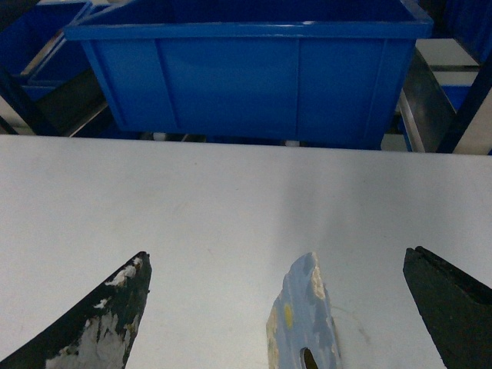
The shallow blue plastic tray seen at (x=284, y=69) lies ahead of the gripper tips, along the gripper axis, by 33 centimeters.
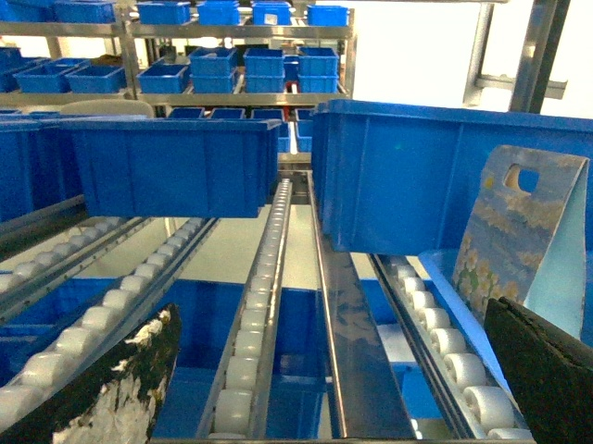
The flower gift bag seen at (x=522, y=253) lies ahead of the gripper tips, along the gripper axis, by 15 centimeters.
